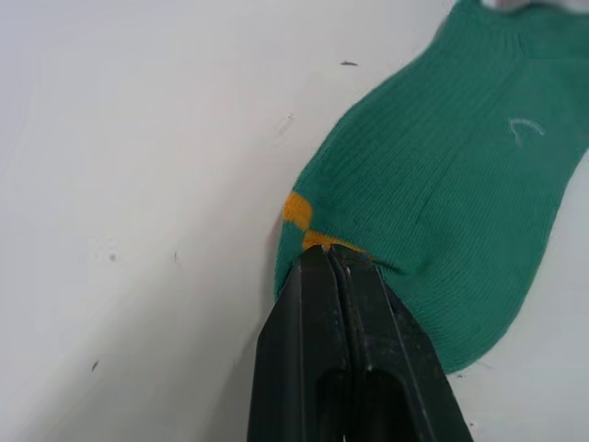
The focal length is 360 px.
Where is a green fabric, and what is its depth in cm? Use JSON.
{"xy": [443, 174], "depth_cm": 11.6}
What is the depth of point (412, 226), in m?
0.107
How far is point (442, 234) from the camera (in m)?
0.107
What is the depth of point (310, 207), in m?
0.103
